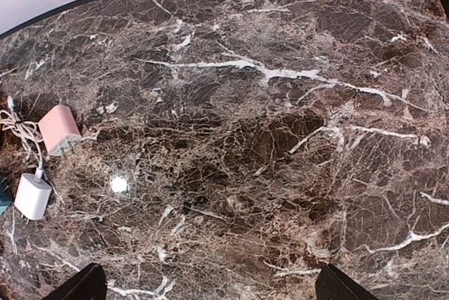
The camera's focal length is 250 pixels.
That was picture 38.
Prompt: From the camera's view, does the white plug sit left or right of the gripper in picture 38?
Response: left

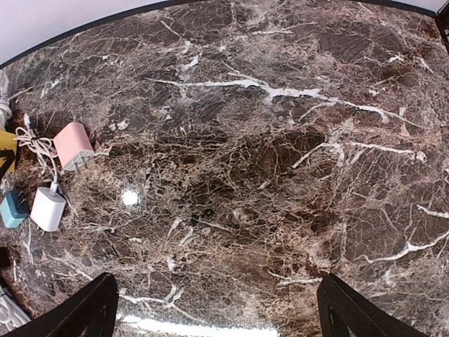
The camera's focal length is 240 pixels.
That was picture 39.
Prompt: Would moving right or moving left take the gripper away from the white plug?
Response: right

